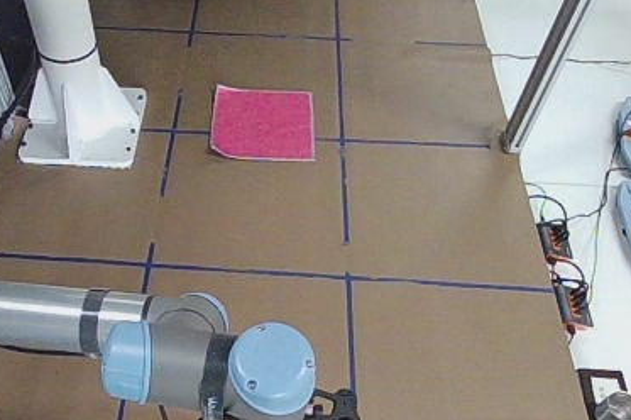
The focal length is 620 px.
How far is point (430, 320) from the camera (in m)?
1.18
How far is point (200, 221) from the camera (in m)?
1.32
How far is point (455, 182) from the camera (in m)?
1.39
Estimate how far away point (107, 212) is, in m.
1.33
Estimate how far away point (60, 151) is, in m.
1.42
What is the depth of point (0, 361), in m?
1.13
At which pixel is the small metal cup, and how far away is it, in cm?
(614, 412), 108.1 cm
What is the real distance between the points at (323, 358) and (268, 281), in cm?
19.6
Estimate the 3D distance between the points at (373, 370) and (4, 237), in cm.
78.7
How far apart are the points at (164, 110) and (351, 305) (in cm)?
69.1
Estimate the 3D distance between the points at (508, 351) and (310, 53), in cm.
94.7
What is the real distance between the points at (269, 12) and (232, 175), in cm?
65.4
